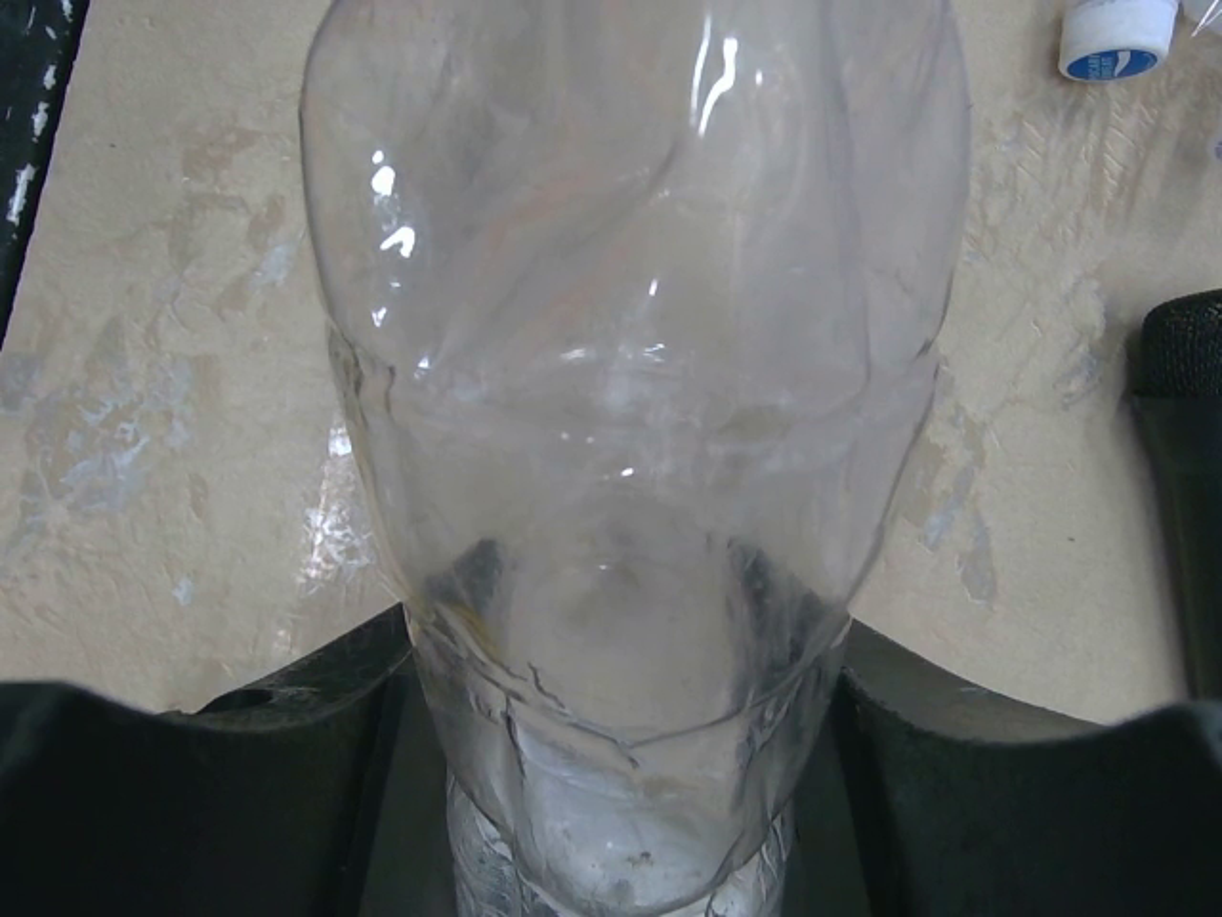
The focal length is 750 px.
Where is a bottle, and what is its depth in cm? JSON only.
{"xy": [638, 243], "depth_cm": 24.7}
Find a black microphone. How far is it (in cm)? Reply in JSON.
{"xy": [1177, 392], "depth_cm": 23.3}
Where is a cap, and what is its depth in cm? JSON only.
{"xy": [1114, 39], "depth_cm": 22.6}
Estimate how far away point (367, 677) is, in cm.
8.2
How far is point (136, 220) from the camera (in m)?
0.23
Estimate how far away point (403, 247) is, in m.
0.24
